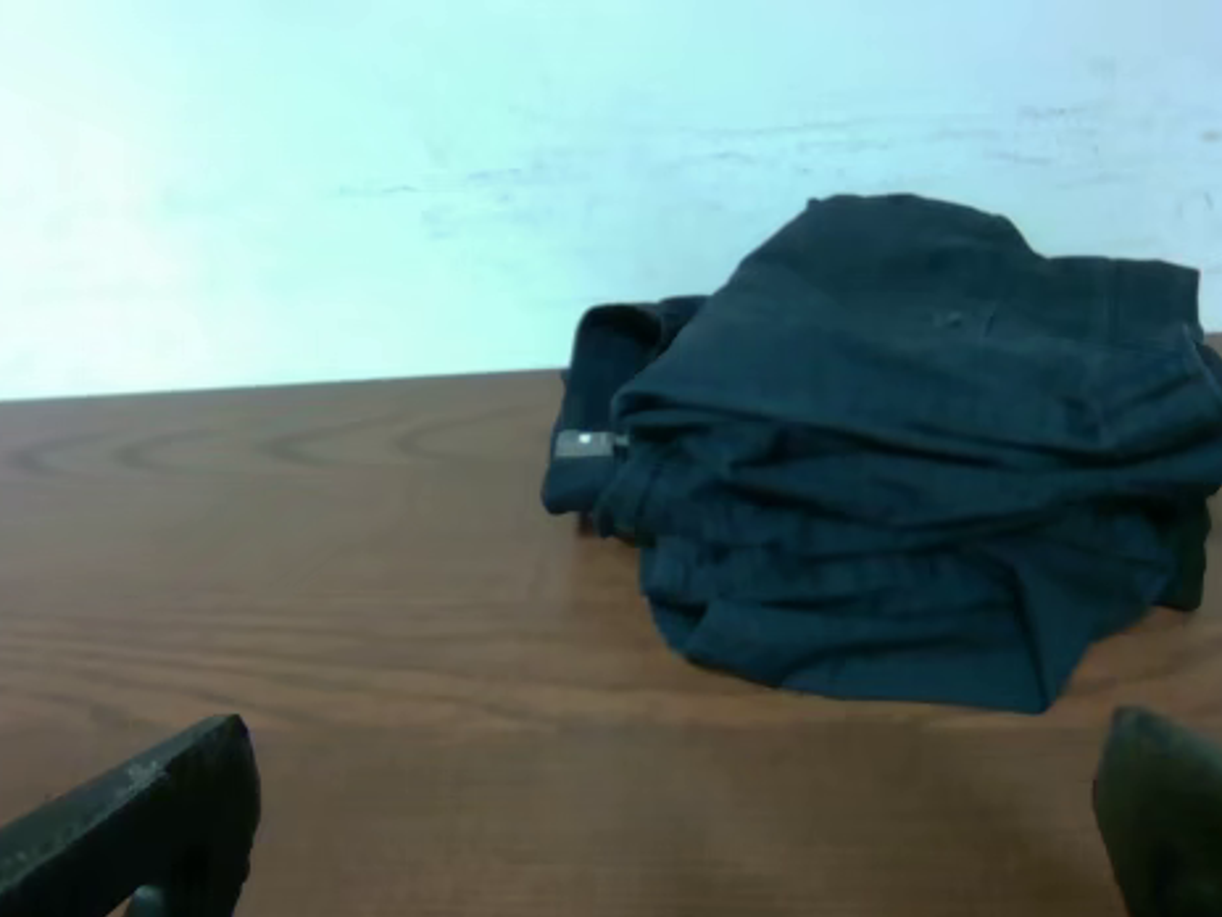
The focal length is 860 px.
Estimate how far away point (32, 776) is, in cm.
33.9
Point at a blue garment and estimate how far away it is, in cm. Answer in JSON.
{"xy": [907, 451], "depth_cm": 35.3}
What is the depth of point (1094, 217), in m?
0.554
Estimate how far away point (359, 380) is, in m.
0.667
